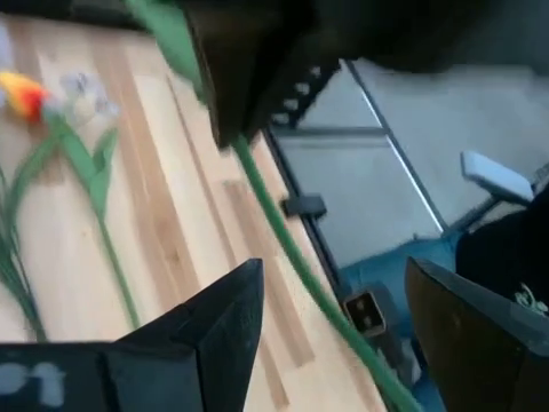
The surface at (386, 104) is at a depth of 97 inches.
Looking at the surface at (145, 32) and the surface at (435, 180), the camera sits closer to the surface at (145, 32).
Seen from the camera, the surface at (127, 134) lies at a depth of 16 inches.
